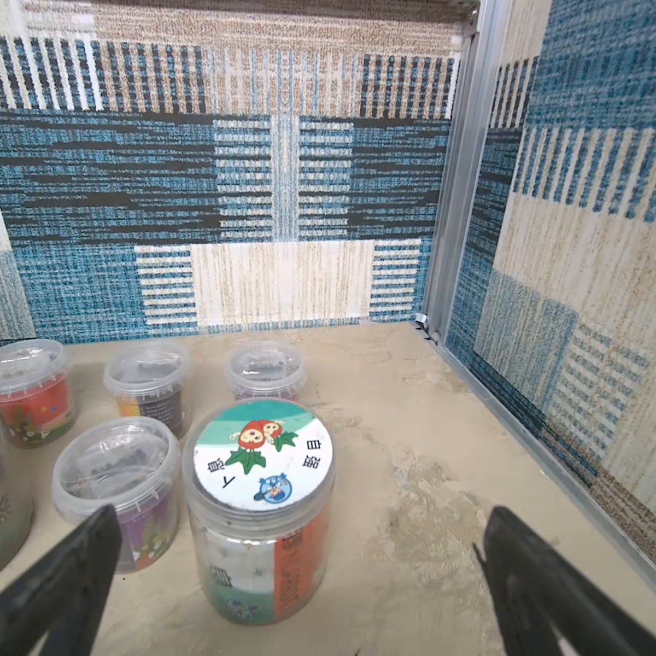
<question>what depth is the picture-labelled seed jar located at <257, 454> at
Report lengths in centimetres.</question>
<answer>~20.9 centimetres</answer>
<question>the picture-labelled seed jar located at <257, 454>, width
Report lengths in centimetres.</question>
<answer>~7.3 centimetres</answer>
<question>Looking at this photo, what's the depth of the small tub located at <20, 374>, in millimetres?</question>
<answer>~303 millimetres</answer>
